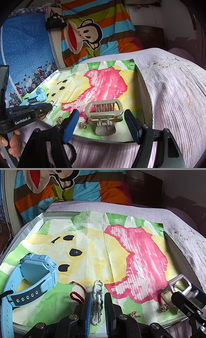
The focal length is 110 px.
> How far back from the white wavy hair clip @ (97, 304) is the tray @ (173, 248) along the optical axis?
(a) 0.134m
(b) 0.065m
a
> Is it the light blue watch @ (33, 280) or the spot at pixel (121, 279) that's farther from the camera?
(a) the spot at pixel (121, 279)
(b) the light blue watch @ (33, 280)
a
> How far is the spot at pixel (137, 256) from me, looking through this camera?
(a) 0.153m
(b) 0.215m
b
